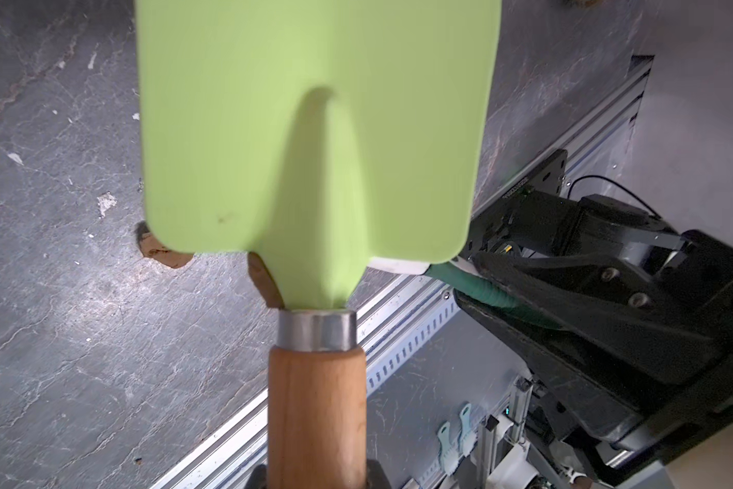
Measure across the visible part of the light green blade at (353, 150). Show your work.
Actual span ≈ 6.9 cm
Edges: (142, 150), (478, 150)
Span in the image = 478 - 142 = 336 px
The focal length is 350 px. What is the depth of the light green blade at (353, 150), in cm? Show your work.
Depth = focal length * actual span / span in the image = 350 * 6.9 / 336 = 7.2 cm
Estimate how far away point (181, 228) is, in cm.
6.8
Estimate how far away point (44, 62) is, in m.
0.15
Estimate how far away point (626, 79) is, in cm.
46.6
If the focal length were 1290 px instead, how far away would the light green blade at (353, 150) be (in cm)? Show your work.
Depth = focal length * actual span / span in the image = 1290 * 6.9 / 336 = 26.5 cm
